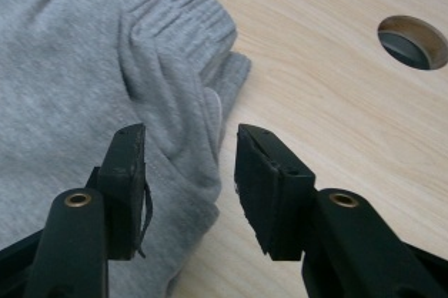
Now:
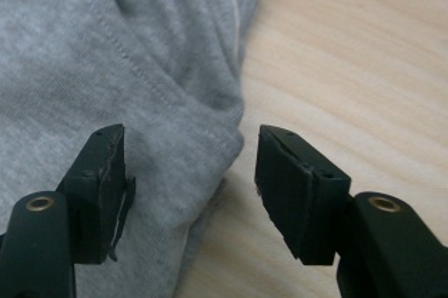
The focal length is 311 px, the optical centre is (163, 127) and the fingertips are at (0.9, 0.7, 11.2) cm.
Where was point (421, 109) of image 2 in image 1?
[358, 187]
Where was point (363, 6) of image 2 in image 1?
[322, 97]
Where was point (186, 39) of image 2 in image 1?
[182, 129]
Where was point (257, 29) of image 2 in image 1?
[237, 109]
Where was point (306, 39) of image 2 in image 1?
[275, 121]
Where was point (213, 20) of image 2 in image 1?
[204, 120]
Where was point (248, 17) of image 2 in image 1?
[230, 104]
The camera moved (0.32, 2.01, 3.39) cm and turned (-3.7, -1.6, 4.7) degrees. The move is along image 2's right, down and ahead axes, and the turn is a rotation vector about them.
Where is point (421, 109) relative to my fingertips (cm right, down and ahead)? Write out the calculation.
Match in image 1: (358, 187)
Lens distortion: small
With the camera's turn undone = (358, 187) rotated by (3.7, 1.6, -4.7) degrees = (372, 151)
Parallax in x = 372 - 421 = -49 px
Pixels from centre = 372 - 163 = 209 px
Depth = (focal length × move right - pixels from centre × move ahead) / parallax = (311 × 0.32 - 209 × 3.39) / (-49) = (99.52 - 708.51) / (-49) = -608.99 / (-49) = 12.4 cm
Right of the camera = (x - centre x) × depth / focal length = (421 - 163) × 12.4 / 311 = 10.3 cm
Down from the camera = (y - centre y) × depth / focal length = (109 - 127) × 12.4 / 311 = -0.7 cm
From the fingertips = (right, down, depth) - fingertips = (10.3, -0.7, 12.4) - (0.9, 0.7, 11.2) = (9.4, -1.4, 1.2) cm
Between the fingers? no
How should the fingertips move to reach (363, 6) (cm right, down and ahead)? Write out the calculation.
Match in image 1: (322, 97)
Lens distortion: small
With the camera's turn undone = (322, 97) rotated by (3.7, 1.6, -4.7) degrees = (331, 62)
Parallax in y = 62 - 6 = 56 px
Pixels from centre = 62 - 127 = -65 px
Depth = (focal length × move down - pixels from centre × move ahead) / parallax = (311 × 2.01 - (-65) × 3.39) / 56 = (625.11 - (-220.35)) / 56 = 845.46 / 56 = 15.1 cm
Right of the camera ≈ 9.8 cm
Down from the camera ≈ -6.0 cm
From the fingertips = (right, down, depth) - fingertips = (9.8, -6.0, 15.1) - (0.9, 0.7, 11.2) = (8.9, -6.7, 3.9) cm
Between the fingers? no
